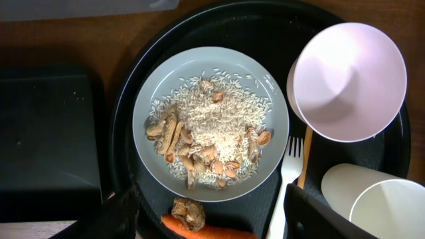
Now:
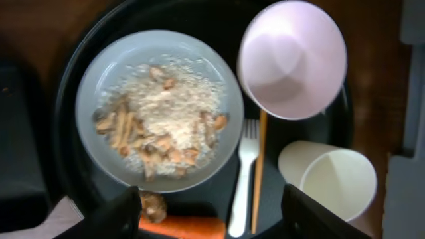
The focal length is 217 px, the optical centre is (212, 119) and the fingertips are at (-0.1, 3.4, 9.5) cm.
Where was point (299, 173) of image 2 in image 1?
[347, 202]
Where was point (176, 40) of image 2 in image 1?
[227, 56]
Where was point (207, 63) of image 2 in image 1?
[255, 79]
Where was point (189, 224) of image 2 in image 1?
[225, 236]
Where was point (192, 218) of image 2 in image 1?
[229, 231]
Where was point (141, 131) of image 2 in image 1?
[188, 140]
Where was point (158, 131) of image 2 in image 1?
[204, 142]
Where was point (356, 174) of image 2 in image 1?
[415, 208]
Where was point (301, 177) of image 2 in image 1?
[350, 208]
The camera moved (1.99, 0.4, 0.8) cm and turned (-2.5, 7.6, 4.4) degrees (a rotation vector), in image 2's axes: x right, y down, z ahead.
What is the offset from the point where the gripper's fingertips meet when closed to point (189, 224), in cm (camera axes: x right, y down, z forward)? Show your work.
Same point in image 1: (225, 236)
Lens distortion: small
Without the rotation = (225, 236) rotated by (2.5, -7.6, -4.4) degrees = (205, 224)
Parallax in x = 205 − 189 = 16 px
Pixels from centre = 205 − 212 = -7 px
Depth = (focal length × move right − pixels from centre × move ahead) ÷ parallax = (217 × 1.99 − (-7) × 0.8) ÷ 16 = (431.83 − (-5.6)) ÷ 16 = 437.43 ÷ 16 = 27.3 cm
Right of the camera ≈ -3.0 cm
Down from the camera ≈ 13.4 cm
Offset = (right, down, depth) − fingertips = (-3.0, 13.4, 27.3) − (-0.1, 3.4, 9.5) = (-2.9, 10.0, 17.8) cm
Would the fingertips close on that exact spot? no
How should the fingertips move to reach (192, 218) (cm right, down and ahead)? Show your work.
Same point in image 1: (229, 231)
Lens distortion: small
Without the rotation = (229, 231) rotated by (2.5, -7.6, -4.4) degrees = (208, 218)
Parallax in x = 208 − 192 = 16 px
Pixels from centre = 208 − 212 = -4 px
Depth = (focal length × move right − pixels from centre × move ahead) ÷ parallax = (217 × 1.99 − (-4) × 0.8) ÷ 16 = (431.83 − (-3.2)) ÷ 16 = 435.03 ÷ 16 = 27.2 cm
Right of the camera = (x − centre x) × depth ÷ focal length = (192 − 212) × 27.2 ÷ 217 = -2.5 cm
Down from the camera = (y − centre y) × depth ÷ focal length = (218 − 119) × 27.2 ÷ 217 = 12.4 cm
Offset = (right, down, depth) − fingertips = (-2.5, 12.4, 27.2) − (-0.1, 3.4, 9.5) = (-2.4, 9.0, 17.7) cm
Would the fingertips close on that exact spot? no
